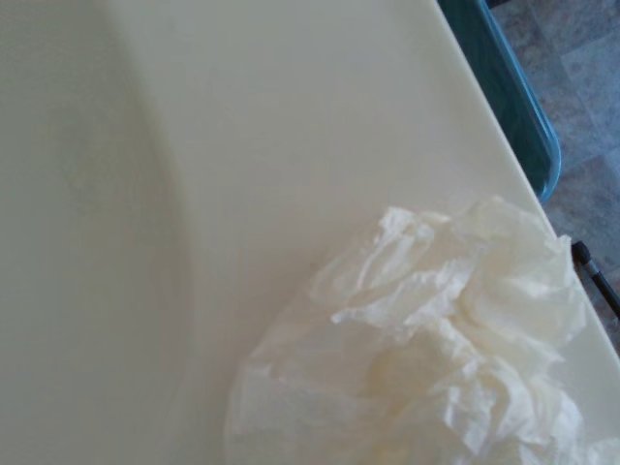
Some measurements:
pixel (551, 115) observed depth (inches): 41.9
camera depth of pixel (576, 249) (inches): 41.0
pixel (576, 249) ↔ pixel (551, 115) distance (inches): 9.7
